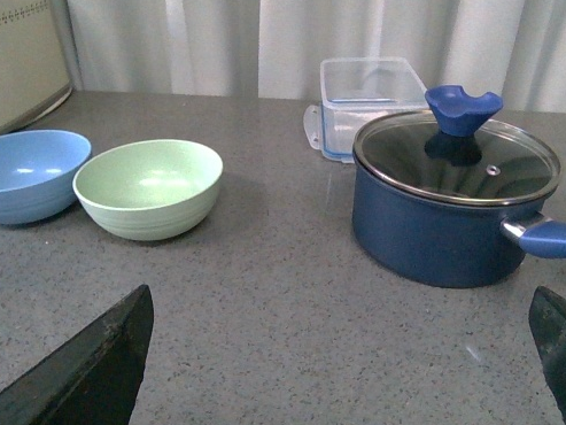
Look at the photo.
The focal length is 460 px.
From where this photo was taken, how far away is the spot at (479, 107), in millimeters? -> 352 mm
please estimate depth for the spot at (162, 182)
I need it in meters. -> 0.492 m
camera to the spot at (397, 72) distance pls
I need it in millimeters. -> 715 mm
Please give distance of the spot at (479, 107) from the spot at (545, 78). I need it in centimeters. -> 46.8 cm
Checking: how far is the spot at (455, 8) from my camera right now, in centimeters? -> 67.7 cm
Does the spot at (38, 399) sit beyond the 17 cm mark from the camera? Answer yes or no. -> No
